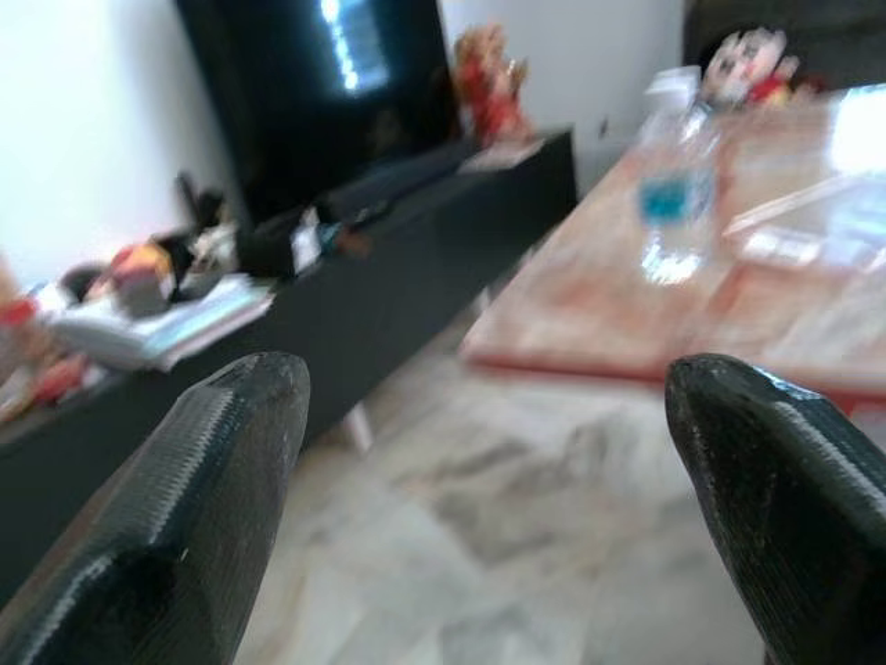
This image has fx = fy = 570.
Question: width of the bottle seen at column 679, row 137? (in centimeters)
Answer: 5.3cm

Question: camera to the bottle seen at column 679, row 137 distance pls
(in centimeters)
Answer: 39.3cm

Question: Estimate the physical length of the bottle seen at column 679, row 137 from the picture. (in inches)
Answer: 5.9in

